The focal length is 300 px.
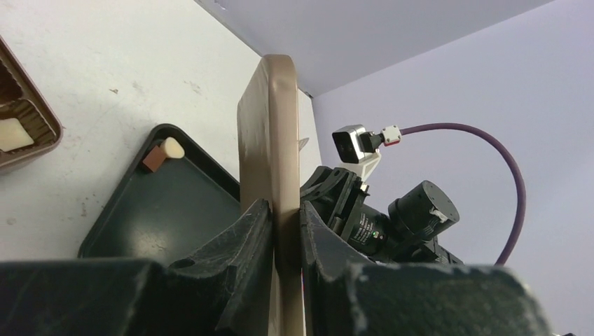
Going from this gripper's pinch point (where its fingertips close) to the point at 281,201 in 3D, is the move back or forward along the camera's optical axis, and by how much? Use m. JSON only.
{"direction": "back", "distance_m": 0.024}

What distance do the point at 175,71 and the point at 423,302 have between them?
1.807 feet

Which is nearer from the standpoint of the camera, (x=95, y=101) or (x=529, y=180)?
(x=95, y=101)

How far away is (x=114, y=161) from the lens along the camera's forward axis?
37.4cm

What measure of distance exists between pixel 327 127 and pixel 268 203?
91.9 centimetres

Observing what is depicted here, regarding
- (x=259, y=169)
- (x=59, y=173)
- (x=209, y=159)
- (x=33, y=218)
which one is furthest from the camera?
(x=209, y=159)

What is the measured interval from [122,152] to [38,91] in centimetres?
12.9

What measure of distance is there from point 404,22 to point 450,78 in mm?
213

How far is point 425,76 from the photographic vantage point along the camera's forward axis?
893mm

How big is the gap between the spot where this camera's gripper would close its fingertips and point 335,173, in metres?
0.192

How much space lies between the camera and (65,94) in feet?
1.126

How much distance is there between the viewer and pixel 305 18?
0.735m

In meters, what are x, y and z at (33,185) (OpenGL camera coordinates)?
(-0.258, -0.013, -0.295)

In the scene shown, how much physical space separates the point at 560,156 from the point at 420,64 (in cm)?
43.0

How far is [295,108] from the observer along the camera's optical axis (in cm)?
12.9

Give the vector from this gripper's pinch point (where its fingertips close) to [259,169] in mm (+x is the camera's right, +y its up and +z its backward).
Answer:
(-13, 18, -4)

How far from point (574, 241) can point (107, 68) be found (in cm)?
92.8

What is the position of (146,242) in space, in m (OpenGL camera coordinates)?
(-0.188, -0.089, -0.380)

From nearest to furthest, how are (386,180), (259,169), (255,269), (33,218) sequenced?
1. (255,269)
2. (259,169)
3. (33,218)
4. (386,180)

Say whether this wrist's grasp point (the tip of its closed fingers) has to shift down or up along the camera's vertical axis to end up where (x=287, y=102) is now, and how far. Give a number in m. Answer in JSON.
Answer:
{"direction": "up", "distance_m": 0.046}

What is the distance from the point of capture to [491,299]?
0.100ft

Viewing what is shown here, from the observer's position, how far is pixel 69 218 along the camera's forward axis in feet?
1.032

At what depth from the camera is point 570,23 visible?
0.737 m

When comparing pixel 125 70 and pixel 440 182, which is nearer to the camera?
pixel 125 70

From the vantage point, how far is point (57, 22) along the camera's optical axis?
0.357m

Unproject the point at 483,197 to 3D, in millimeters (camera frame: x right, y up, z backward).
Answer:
(470, -65, -749)
